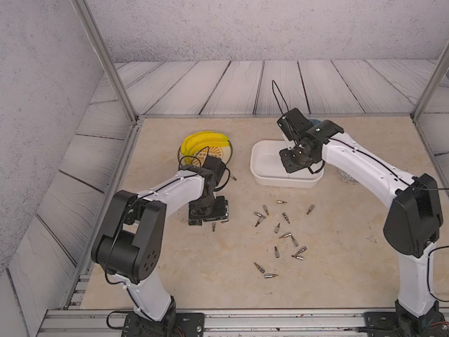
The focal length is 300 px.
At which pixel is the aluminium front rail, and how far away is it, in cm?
(225, 328), 75.7 cm
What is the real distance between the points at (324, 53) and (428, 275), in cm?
74.6
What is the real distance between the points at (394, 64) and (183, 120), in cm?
83.7
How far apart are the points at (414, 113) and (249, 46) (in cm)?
74.3
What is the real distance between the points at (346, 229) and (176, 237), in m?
0.520
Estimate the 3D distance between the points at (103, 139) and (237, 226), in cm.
56.4
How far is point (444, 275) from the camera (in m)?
0.831
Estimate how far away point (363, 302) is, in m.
0.793
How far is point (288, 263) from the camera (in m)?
0.855
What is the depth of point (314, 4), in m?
0.929
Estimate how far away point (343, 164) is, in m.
0.602
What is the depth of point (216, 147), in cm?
111.8
